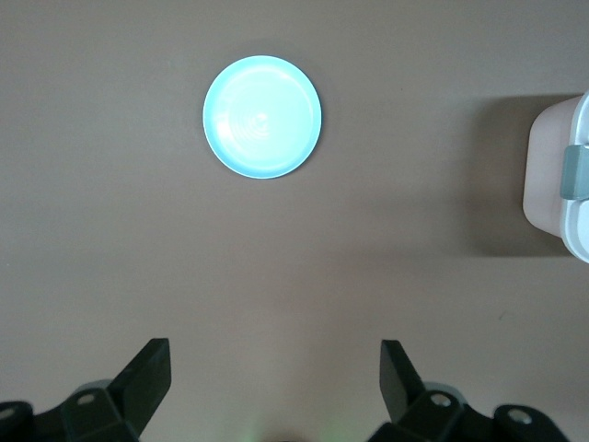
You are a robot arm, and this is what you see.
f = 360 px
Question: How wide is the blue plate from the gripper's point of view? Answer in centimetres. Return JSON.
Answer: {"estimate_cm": 18.3}

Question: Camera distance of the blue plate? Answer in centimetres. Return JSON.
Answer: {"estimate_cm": 55.8}

